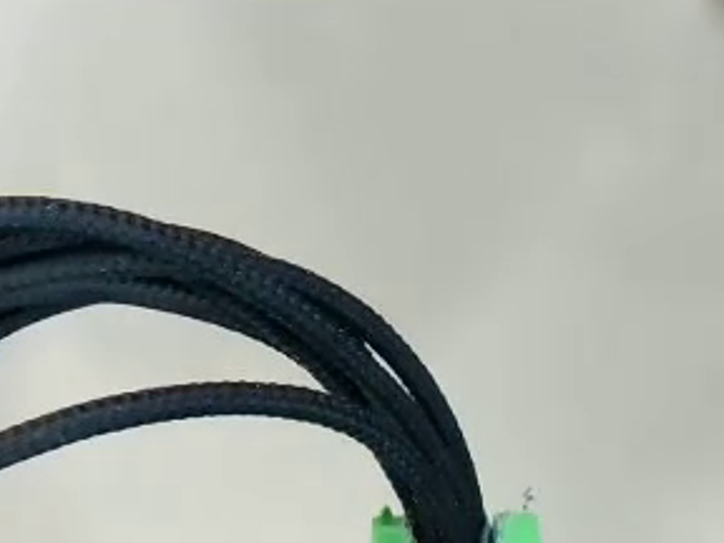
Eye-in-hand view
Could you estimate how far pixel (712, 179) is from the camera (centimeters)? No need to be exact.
~37cm
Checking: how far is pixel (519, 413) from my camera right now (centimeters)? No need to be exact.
~37cm
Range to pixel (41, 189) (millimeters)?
~390mm
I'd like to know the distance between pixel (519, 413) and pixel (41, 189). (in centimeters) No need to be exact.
~23cm
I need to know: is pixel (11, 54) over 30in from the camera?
No
